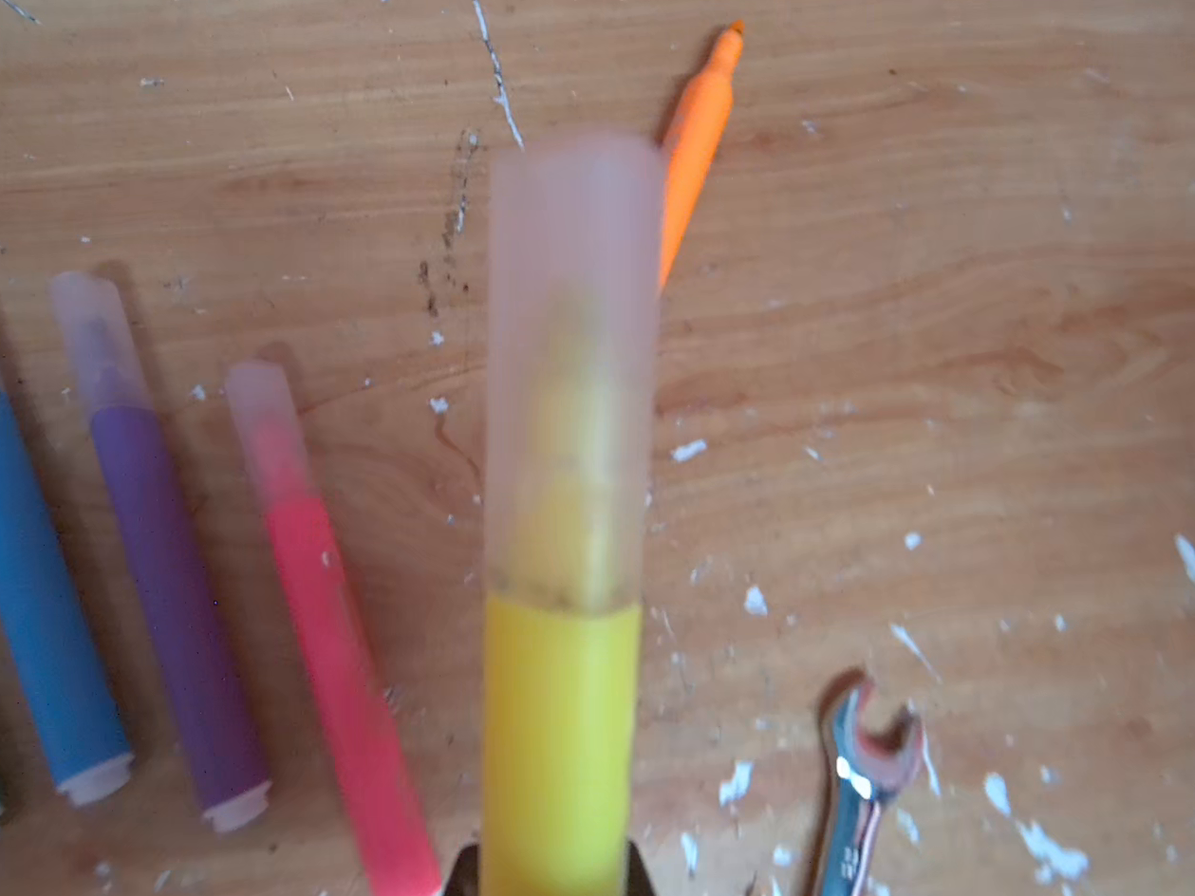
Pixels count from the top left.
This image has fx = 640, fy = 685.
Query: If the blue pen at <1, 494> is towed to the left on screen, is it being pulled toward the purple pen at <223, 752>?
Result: no
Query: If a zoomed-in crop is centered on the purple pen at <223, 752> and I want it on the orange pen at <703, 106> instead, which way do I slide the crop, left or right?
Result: right
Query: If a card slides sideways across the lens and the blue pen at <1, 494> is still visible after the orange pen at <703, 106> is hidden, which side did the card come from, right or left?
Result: right
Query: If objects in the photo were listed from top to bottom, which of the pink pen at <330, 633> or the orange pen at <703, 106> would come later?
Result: the pink pen
